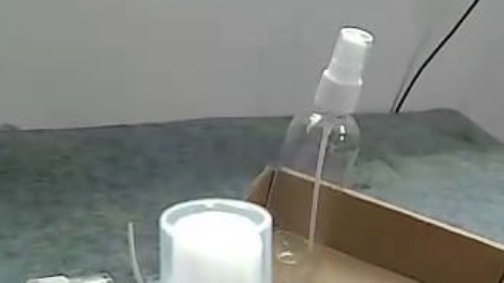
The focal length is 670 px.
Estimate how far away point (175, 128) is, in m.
0.537
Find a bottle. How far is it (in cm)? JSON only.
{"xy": [323, 137], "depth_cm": 37.3}
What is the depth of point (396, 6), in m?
0.633
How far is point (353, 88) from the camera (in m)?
0.355
